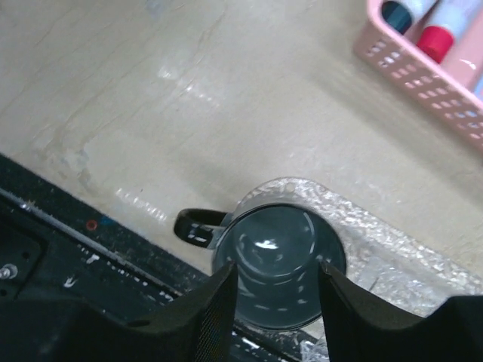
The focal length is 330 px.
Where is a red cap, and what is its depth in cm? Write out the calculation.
Position in the image: (436, 41)
Endpoints: (421, 32), (448, 50)
Apparent span = sqrt((448 - 421)^2 + (50 - 32)^2) = 32 px
Actual span: about 2.6 cm
Distance = focal length * actual span / apparent span = 330 * 2.6 / 32 = 26.8 cm
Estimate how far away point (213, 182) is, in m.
0.300
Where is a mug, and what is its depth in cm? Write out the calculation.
Position in the image: (276, 286)
Endpoints: (257, 206), (266, 328)
Apparent span = sqrt((266 - 257)^2 + (328 - 206)^2) = 122 px
Actual span: about 8.5 cm
Distance = focal length * actual span / apparent span = 330 * 8.5 / 122 = 23.0 cm
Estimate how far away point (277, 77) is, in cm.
29.3
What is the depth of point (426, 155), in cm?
30.9
